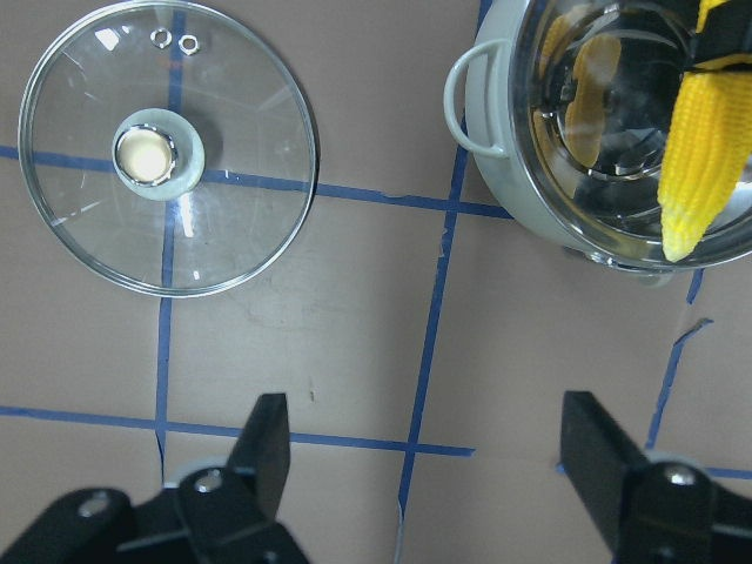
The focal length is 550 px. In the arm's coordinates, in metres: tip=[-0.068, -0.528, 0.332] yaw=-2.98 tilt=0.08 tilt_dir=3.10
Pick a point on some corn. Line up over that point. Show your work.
Corn: pixel (709, 146)
Where the gripper would land: (377, 241)
Error right in the image ≈ 0.154 m
Error up in the image ≈ 0.074 m
Image right, in the arm's axes = (cos(yaw), sin(yaw)) = (cos(-2.98), sin(-2.98)) = (-0.987, -0.161)
Image up, in the arm's axes = (-sin(yaw), cos(yaw)) = (0.161, -0.987)
Move = error right × image right + error up × image up = 0.154 × (-0.987, -0.161) + 0.074 × (0.161, -0.987) = (-0.140, -0.098) m
New position = tip + move = (-0.068, -0.528) + (-0.140, -0.098) = (-0.208, -0.626) m
Distance to move = √((-0.140)² + (-0.098)²) = 0.171 m
Lined up to begin with (within 0.02 m)? 0.171 ≥ 0.02, so no
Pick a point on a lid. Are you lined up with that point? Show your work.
Lid: pixel (168, 153)
Where the gripper would land: (377, 241)
Error right in the image ≈ -0.151 m
Error up in the image ≈ 0.077 m
Image right, in the arm's axes = (cos(yaw), sin(yaw)) = (cos(-2.98), sin(-2.98)) = (-0.987, -0.161)
Image up, in the arm's axes = (-sin(yaw), cos(yaw)) = (0.161, -0.987)
Move = error right × image right + error up × image up = -0.151 × (-0.987, -0.161) + 0.077 × (0.161, -0.987) = (0.161, -0.052) m
New position = tip + move = (-0.068, -0.528) + (0.161, -0.052) = (0.093, -0.580) m
Distance to move = √(0.161² + (-0.052)²) = 0.169 m
Lined up (within 0.02 m)? 0.169 ≥ 0.02, so no
